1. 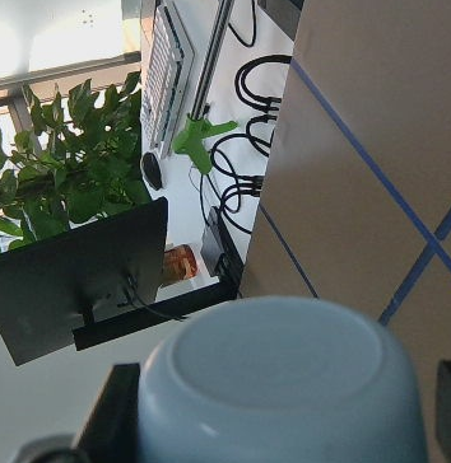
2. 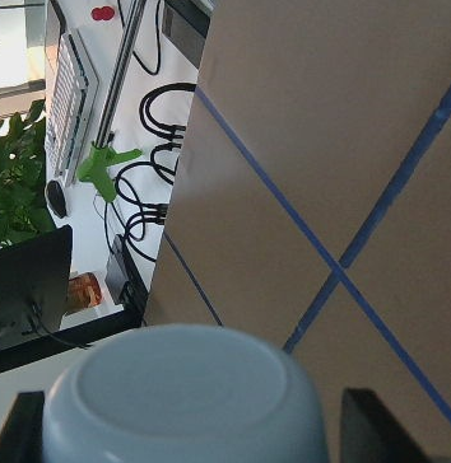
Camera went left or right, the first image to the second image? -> right
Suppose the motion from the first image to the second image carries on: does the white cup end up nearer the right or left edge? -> left
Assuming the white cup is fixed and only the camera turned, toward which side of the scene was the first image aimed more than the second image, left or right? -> left
